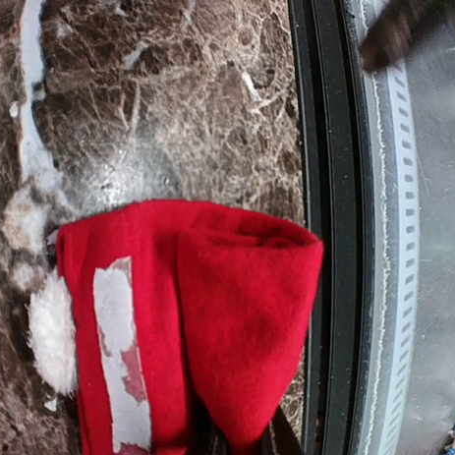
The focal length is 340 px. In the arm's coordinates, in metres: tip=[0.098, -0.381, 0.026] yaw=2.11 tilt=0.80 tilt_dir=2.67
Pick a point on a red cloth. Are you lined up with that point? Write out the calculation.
Red cloth: at (225, 277)
Going straight down, the gripper lands at: (213, 396)
Offset right in the picture ≈ -0.014 m, after correcting for the viewing angle (in raw pixels, the point is right of the landing spot)
Offset up in the picture ≈ 0.043 m
Picture right, in the arm's axes = (cos(yaw), sin(yaw)) = (cos(2.11), sin(2.11)) = (-0.513, 0.858)
Picture up, in the arm's axes = (-sin(yaw), cos(yaw)) = (-0.858, -0.513)
Move = offset right × picture right + offset up × picture up = -0.014 × (-0.513, 0.858) + 0.043 × (-0.858, -0.513) = (-0.030, -0.034) m
Target = tip + move = (0.098, -0.381) + (-0.030, -0.034) = (0.068, -0.415) m
Distance to move = √((-0.030)² + (-0.034)²) = 0.045 m
Lined up (within 0.02 m)? 0.045 ≥ 0.02, so no
